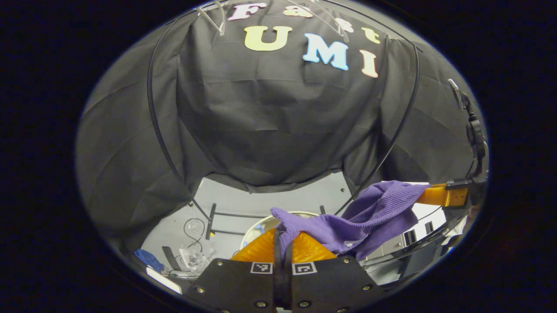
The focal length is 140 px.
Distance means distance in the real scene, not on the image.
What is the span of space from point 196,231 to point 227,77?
1375mm

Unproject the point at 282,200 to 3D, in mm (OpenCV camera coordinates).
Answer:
(43, 484, 1360)

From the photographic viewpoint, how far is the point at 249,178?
4.418 ft

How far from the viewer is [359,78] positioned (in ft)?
2.159

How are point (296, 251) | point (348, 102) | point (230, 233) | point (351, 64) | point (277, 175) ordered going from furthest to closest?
point (277, 175), point (230, 233), point (348, 102), point (351, 64), point (296, 251)

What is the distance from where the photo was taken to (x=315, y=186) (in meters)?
1.538

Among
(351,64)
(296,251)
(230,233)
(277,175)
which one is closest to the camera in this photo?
(296,251)

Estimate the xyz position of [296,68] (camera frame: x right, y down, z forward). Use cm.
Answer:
(11.0, -59.4, 64.0)

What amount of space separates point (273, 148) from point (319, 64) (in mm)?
759

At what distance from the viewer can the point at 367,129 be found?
96.2 cm

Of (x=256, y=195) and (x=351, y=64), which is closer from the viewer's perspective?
(x=351, y=64)

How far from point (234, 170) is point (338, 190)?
1199 mm

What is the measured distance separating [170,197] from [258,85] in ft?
4.041

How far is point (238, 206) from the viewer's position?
1249mm

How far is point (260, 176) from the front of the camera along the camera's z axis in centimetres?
131.6

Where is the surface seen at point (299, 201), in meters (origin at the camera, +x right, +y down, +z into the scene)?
(0.219, 0.496, 1.370)

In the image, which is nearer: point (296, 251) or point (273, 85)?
point (296, 251)

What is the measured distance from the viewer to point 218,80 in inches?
26.23

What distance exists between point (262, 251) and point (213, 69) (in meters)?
0.948

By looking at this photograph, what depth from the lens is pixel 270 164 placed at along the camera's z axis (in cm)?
120.3

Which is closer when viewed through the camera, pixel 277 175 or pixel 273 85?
pixel 273 85

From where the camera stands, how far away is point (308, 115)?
873mm

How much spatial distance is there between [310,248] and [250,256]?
0.050 metres
